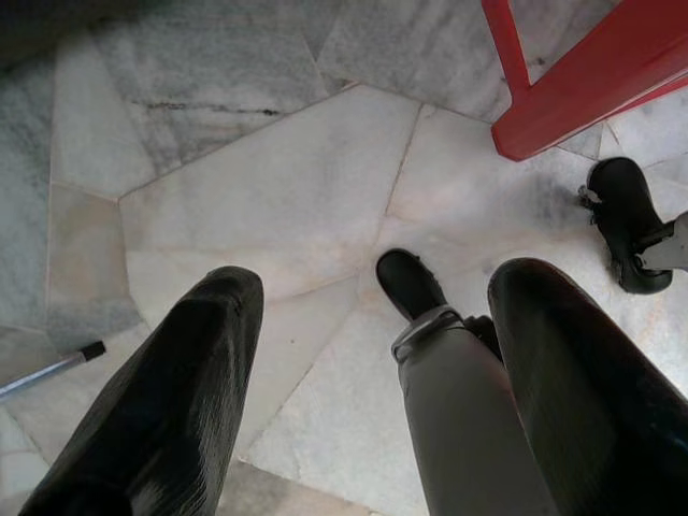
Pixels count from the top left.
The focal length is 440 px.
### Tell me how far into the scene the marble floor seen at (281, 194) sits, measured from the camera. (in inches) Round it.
Around 26 in

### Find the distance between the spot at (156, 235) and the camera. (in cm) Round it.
Around 69 cm

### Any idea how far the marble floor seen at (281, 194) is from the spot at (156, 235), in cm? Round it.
Around 21 cm

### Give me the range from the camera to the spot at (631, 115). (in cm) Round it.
Around 60 cm

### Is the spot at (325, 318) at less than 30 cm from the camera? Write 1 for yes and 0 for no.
0

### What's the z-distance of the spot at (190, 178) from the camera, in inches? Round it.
Around 26 in

